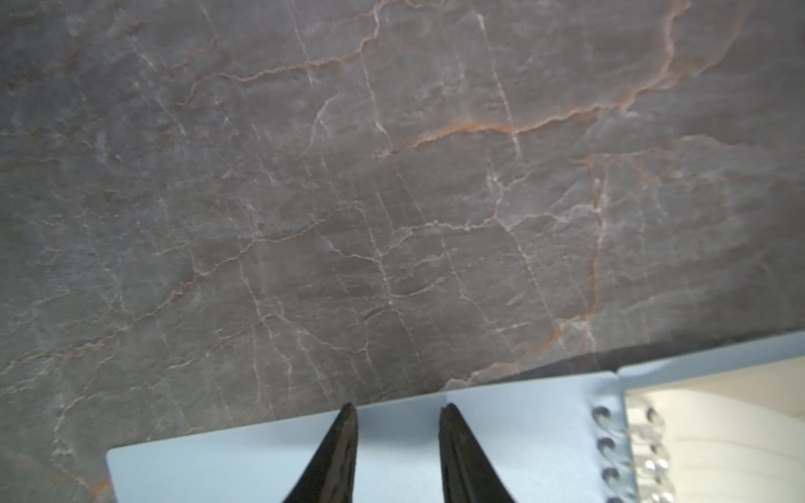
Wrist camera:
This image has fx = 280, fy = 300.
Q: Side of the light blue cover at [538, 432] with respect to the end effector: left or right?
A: Right.
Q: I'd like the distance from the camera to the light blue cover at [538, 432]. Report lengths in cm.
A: About 9 cm.
